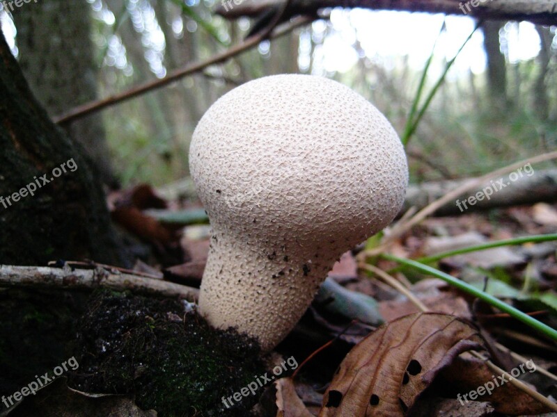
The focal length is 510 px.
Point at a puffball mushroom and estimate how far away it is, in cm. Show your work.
Position in the image: (287, 195)
Edges: (237, 329), (331, 80)
Size in the image = sqrt((331 - 237)^2 + (329 - 80)^2) = 266 px
True size ≈ 6.7 cm
Depth = focal length * true size / size in the image = 510 * 6.7 / 266 = 12.8 cm
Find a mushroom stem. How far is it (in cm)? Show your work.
Position in the image: (257, 286)
Edges: (200, 290), (322, 281)
Size in the image = sqrt((322 - 200)^2 + (290 - 281)^2) = 122 px
True size ≈ 3.3 cm
Depth = focal length * true size / size in the image = 510 * 3.3 / 122 = 13.8 cm
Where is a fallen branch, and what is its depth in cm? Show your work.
Position in the image: (177, 74)
Edges: (56, 121), (310, 19)
Size in the image = sqrt((310 - 56)^2 + (121 - 19)^2) = 274 px
True size ≈ 11.3 cm
Depth = focal length * true size / size in the image = 510 * 11.3 / 274 = 21.0 cm
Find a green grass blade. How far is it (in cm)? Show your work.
Position in the image: (434, 91)
Edges: (403, 144), (478, 21)
Size in the image = sqrt((478 - 403)^2 + (144 - 21)^2) = 144 px
True size ≈ 5.5 cm
Depth = focal length * true size / size in the image = 510 * 5.5 / 144 = 19.5 cm
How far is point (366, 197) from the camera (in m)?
0.127
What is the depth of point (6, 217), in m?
0.142
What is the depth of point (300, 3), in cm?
19.3
